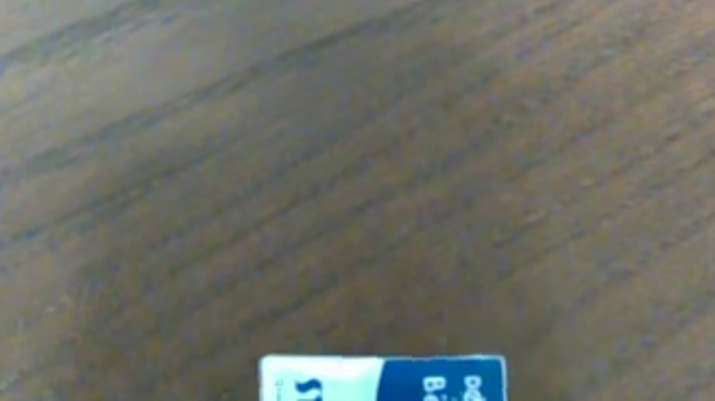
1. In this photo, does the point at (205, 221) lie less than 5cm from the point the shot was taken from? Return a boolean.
False
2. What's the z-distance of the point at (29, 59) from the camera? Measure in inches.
Looks like 4.4in.
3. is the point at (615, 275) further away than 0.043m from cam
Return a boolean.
True
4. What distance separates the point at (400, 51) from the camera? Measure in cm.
It's 11.1cm away.
